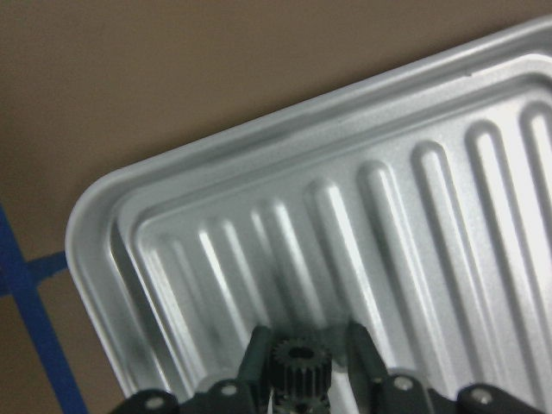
the spot at (408,266) depth (centimetres)	14.8
measured distance the spot at (186,70) to the spot at (212,314) (centimetres)	8.9
distance camera to the spot at (124,106) (centimetres)	14.2
distance the spot at (408,266) to the spot at (18,28) (centimetres)	16.2
